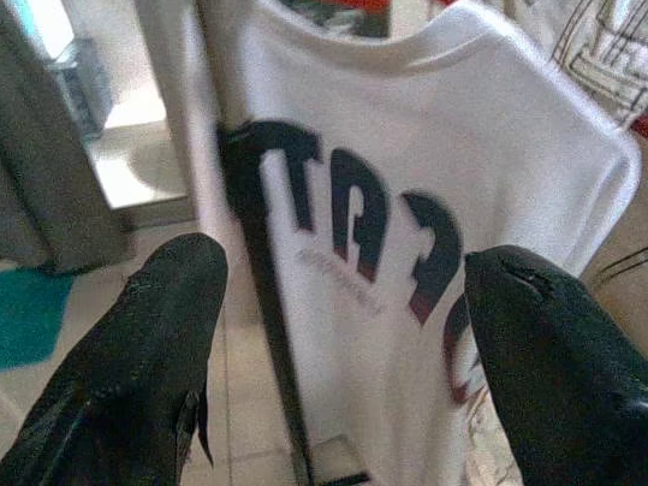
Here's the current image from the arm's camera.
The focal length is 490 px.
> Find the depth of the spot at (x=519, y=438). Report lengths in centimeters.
Approximately 8.1 cm.
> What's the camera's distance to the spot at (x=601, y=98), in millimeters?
231 mm or so.
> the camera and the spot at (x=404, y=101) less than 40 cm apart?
Yep
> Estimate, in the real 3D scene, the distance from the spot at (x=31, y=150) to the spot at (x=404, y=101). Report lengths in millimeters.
Roughly 963 mm.
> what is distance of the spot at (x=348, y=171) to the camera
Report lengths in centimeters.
33.1 cm.
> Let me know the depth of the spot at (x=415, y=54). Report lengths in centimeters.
25.3 cm or so.
